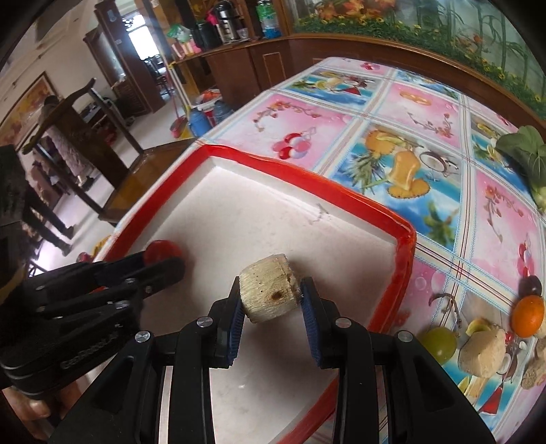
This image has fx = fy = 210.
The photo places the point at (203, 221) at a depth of 17.3 cm.
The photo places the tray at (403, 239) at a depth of 11.2 cm.
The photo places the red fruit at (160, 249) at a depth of 13.4 cm.
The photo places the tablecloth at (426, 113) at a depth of 19.9 cm.
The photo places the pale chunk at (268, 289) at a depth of 9.7 cm.
